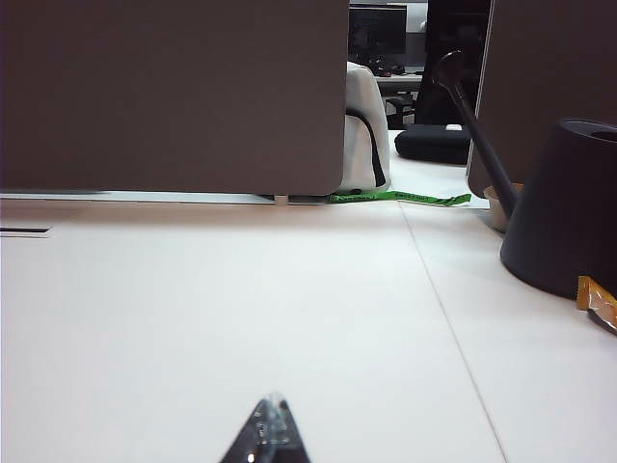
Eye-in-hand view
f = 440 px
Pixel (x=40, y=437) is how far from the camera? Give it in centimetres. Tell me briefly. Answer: Pixel (x=40, y=437) is at a depth of 29.9 centimetres.
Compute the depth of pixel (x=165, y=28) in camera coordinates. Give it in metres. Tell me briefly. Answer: Looking through the camera, pixel (x=165, y=28) is about 0.629 metres away.
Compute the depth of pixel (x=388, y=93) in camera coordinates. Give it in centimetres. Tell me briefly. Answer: The range from the camera to pixel (x=388, y=93) is 364.0 centimetres.
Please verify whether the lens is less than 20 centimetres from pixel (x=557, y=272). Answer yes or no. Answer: No
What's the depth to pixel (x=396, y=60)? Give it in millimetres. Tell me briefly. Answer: The distance between the lens and pixel (x=396, y=60) is 3844 millimetres.
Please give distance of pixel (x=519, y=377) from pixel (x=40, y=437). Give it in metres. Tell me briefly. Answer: The distance from pixel (x=519, y=377) to pixel (x=40, y=437) is 0.362 metres.
